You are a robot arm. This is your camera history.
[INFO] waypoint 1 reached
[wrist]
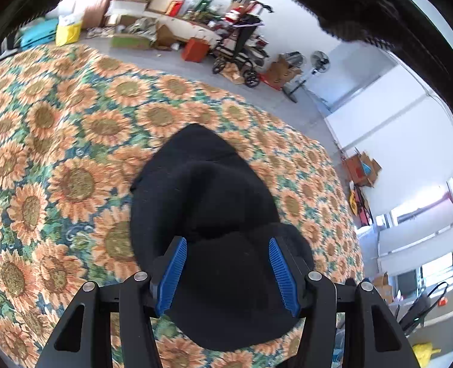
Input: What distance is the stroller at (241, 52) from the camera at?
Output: 1.8 m
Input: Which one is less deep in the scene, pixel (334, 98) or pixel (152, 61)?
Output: Pixel (152, 61)
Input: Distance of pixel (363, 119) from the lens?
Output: 2.7 m
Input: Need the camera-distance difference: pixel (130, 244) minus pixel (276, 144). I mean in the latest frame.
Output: -0.3 m
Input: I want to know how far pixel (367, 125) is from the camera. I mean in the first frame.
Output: 2.7 m
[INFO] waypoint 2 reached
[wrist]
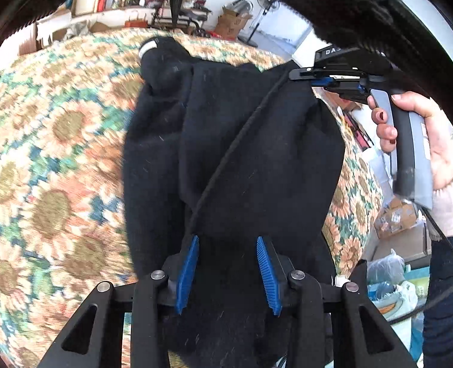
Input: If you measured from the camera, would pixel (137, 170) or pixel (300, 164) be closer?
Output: Pixel (137, 170)
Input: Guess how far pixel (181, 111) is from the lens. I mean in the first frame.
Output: 0.3 m
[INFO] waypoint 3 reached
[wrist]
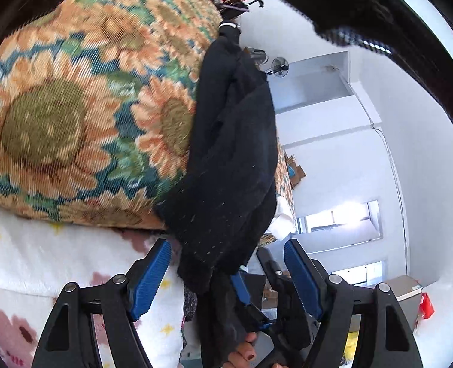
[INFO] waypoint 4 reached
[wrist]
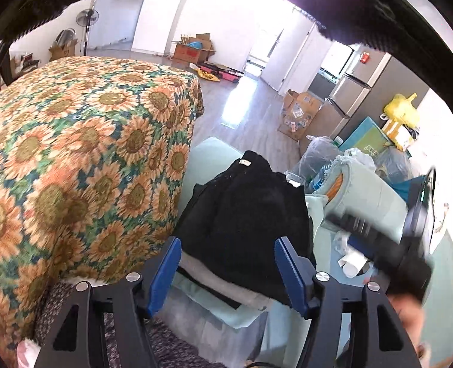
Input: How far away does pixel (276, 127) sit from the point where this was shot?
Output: 2.2 m
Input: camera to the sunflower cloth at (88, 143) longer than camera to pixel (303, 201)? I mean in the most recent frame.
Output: No
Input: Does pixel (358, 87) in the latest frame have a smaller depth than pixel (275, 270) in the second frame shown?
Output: No
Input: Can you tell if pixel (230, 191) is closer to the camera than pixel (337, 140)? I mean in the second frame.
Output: Yes
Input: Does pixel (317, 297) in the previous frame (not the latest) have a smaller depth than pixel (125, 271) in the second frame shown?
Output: Yes
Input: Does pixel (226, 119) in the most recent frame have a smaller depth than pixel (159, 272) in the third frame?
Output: No
